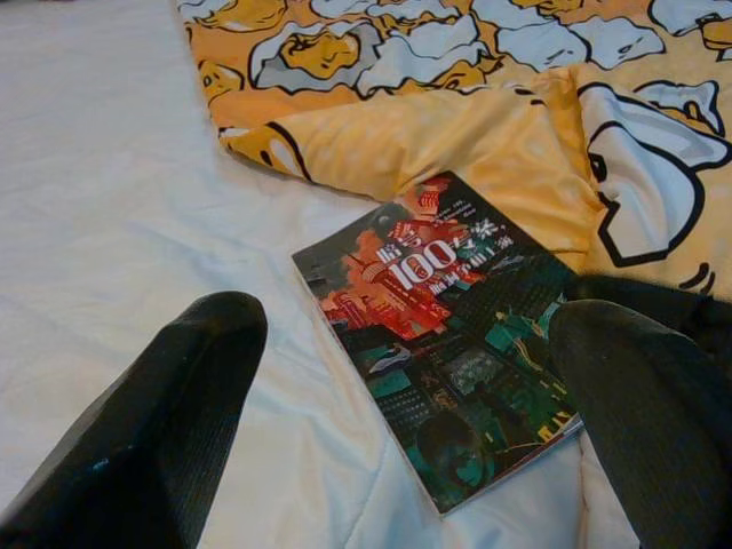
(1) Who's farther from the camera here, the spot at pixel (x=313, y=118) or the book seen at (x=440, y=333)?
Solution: The spot at pixel (x=313, y=118)
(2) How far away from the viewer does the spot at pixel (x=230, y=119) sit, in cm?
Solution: 48.1 centimetres
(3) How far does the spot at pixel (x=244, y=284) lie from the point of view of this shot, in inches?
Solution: 13.7 inches
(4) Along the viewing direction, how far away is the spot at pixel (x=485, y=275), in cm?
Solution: 31.5 centimetres
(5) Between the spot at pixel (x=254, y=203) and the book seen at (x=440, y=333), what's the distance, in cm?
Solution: 21.1 centimetres
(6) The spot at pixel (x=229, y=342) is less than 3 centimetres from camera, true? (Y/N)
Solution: N
